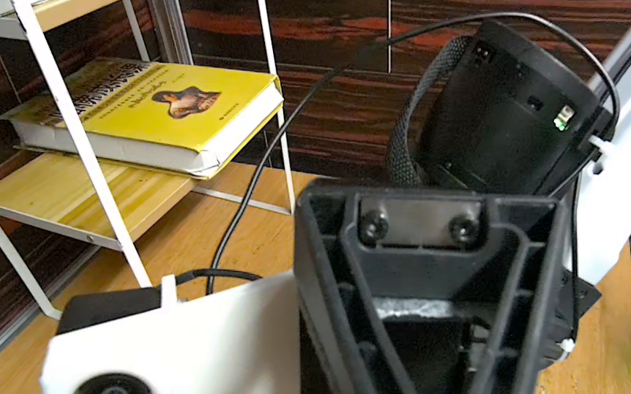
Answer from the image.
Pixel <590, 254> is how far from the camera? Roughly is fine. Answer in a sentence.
Pixel <590, 254> sits 22cm from the camera.
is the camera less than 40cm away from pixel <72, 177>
no
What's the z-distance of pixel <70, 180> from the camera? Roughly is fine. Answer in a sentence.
From the viewpoint of this photo, pixel <70, 180> is 53cm away.
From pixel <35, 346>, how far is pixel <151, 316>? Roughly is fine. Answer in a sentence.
The Euclidean distance from pixel <35, 346> to pixel <151, 316> measures 53cm.
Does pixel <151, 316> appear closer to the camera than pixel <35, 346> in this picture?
yes
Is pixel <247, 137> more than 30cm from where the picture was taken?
yes
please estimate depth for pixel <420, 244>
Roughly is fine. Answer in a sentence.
From the look of it, pixel <420, 244> is 12cm from the camera.
